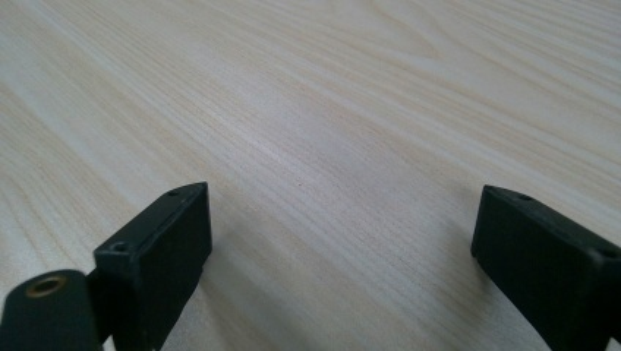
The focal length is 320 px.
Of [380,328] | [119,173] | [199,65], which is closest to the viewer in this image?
[380,328]

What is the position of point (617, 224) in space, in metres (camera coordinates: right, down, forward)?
(0.104, 0.017, 0.107)

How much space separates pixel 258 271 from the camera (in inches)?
3.94

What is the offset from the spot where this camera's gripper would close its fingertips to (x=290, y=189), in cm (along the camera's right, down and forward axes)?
(-1.6, -0.2, 0.1)

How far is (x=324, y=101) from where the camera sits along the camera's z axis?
5.20 inches

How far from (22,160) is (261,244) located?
0.321 feet

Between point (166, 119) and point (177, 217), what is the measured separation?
0.075 m

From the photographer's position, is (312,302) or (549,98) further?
(549,98)

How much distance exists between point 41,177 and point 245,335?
9.5 centimetres

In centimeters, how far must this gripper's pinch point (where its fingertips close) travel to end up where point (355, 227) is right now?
1.4

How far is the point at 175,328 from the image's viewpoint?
3.62 inches

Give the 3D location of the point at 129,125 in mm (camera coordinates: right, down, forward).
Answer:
(-72, -20, 127)

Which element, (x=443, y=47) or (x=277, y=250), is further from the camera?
(x=443, y=47)

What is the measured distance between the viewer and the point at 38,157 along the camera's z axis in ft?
0.393

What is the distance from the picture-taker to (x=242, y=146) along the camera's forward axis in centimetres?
12.1

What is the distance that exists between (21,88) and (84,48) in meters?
0.031

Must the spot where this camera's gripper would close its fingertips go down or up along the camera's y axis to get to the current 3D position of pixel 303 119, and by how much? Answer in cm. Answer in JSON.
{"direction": "up", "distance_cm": 2.9}

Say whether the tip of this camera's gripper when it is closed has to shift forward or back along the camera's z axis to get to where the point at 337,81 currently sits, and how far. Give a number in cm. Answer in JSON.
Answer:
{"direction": "forward", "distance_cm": 2.5}

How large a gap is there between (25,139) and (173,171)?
63 millimetres

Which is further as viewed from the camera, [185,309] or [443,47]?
[443,47]

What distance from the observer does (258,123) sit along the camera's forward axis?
127 millimetres

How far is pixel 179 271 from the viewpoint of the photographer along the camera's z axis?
67 millimetres

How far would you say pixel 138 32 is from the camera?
0.500ft

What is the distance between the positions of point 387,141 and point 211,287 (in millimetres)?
81

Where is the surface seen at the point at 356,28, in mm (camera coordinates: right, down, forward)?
(23, -71, 153)

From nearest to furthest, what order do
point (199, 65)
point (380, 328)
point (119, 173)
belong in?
point (380, 328), point (119, 173), point (199, 65)

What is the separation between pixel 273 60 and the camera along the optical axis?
0.470 feet
